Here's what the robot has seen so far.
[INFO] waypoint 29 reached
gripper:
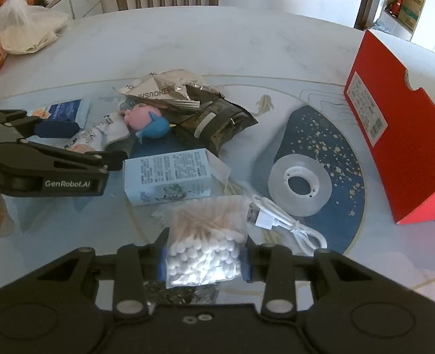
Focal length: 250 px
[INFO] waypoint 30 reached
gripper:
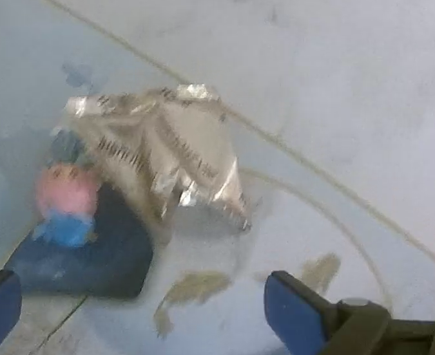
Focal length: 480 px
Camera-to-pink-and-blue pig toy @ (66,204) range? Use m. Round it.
Maybe 0.24 m.

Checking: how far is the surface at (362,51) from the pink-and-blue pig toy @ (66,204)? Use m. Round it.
0.24 m or so.

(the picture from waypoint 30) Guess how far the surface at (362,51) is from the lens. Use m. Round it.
Somewhere near 0.34 m.

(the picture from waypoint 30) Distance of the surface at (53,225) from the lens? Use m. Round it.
Somewhere near 0.24 m.

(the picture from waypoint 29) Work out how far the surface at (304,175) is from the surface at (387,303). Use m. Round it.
approx 0.17 m

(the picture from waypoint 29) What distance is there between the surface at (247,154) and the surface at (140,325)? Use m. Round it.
Looks like 0.19 m.

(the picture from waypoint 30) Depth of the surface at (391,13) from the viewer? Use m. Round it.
The depth is 0.36 m.

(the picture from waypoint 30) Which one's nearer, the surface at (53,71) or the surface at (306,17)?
The surface at (53,71), it seems.

